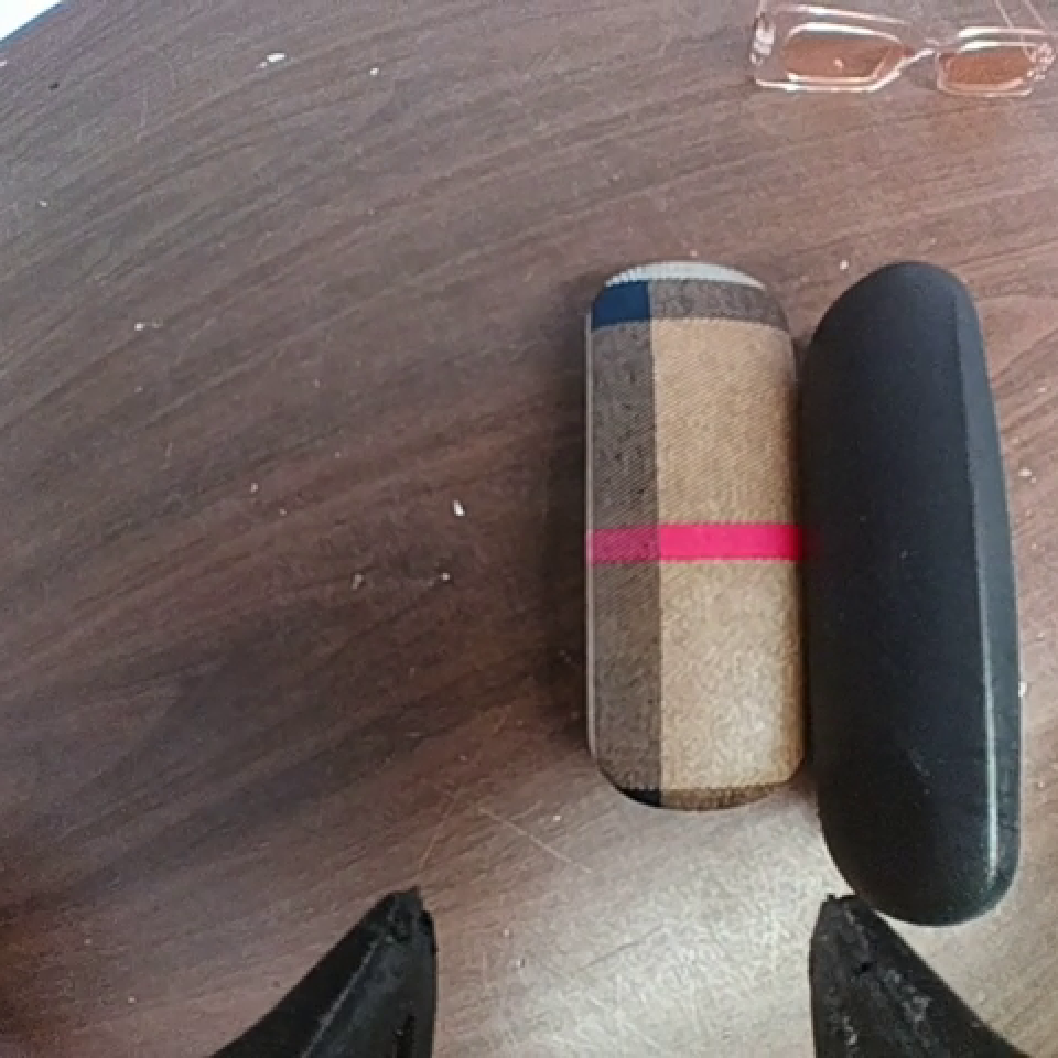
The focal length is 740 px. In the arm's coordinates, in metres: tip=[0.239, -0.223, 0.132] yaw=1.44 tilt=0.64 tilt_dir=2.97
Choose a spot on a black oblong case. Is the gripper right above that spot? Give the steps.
Black oblong case: at (907, 574)
Going straight down, the gripper lands at: (609, 816)
Gap right in the image ≈ 0.062 m
Gap up in the image ≈ 0.060 m
Image right, in the arm's axes = (cos(yaw), sin(yaw)) = (cos(1.44), sin(1.44)) = (0.130, 0.991)
Image up, in the arm's axes = (-sin(yaw), cos(yaw)) = (-0.991, 0.130)
Move = gap right · image right + gap up · image up = 0.062 · (0.130, 0.991) + 0.060 · (-0.991, 0.130) = (-0.051, 0.069) m
New position = tip + move = (0.239, -0.223) + (-0.051, 0.069) = (0.188, -0.154) m
Distance to move = √((-0.051)² + 0.069²) = 0.086 m
Lined up (within 0.02 m)? 0.086 ≥ 0.02, so no
